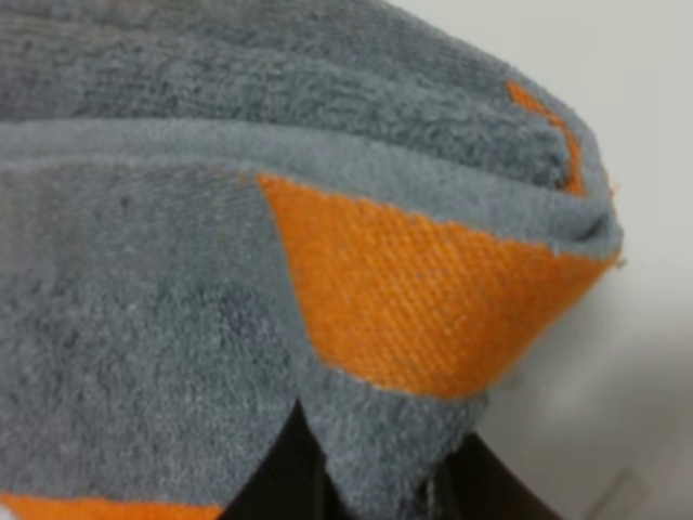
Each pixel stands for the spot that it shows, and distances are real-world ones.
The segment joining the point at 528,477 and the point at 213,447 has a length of 77 millimetres.
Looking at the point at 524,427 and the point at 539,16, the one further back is the point at 524,427.
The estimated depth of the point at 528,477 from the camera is 160 millimetres.
